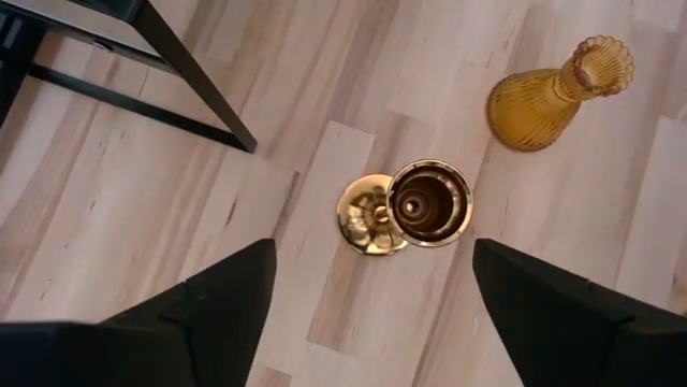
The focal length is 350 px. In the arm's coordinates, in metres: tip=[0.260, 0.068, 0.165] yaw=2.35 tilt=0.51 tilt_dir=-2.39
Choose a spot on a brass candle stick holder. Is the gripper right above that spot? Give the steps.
Brass candle stick holder: pixel (413, 204)
Going straight down, the gripper lands at: (355, 255)
Gap right in the image: about 0.016 m
Gap up in the image: about 0.021 m
Image right, in the arm's axes = (cos(yaw), sin(yaw)) = (cos(2.35), sin(2.35)) = (-0.703, 0.711)
Image up, in the arm's axes = (-sin(yaw), cos(yaw)) = (-0.711, -0.703)
Move = gap right * image right + gap up * image up = 0.016 * (-0.703, 0.711) + 0.021 * (-0.711, -0.703) = (-0.026, -0.003) m
New position = tip + move = (0.260, 0.068) + (-0.026, -0.003) = (0.234, 0.065) m
Length of the move = sqrt((-0.026)^2 + (-0.003)^2) = 0.026 m
Lined up (within 0.02 m)? 0.026 >= 0.02, so no
